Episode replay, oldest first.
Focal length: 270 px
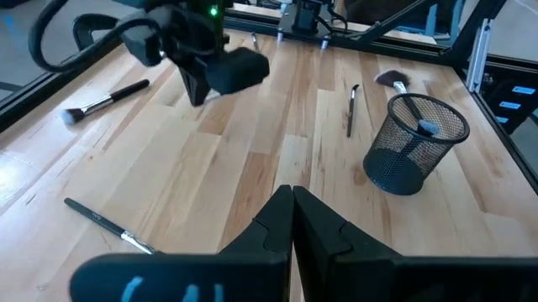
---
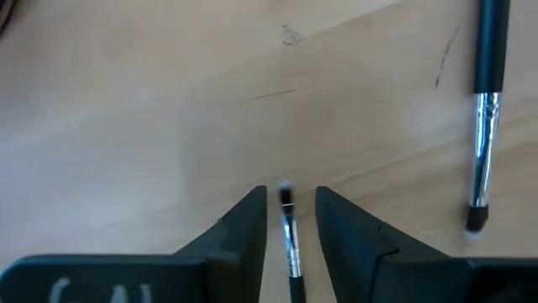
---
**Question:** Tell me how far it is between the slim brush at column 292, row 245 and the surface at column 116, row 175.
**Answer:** Approx. 7.7cm

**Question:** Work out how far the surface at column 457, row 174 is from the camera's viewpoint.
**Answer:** Approx. 9.9cm

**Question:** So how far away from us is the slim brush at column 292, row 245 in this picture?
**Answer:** Approx. 10.9cm

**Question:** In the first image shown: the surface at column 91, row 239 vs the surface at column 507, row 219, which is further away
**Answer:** The surface at column 507, row 219

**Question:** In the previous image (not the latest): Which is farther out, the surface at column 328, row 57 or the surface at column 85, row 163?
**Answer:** The surface at column 328, row 57

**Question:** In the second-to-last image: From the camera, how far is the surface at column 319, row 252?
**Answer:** Approx. 7.0cm

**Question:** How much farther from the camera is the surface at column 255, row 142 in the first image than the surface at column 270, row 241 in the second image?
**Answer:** 27.9cm

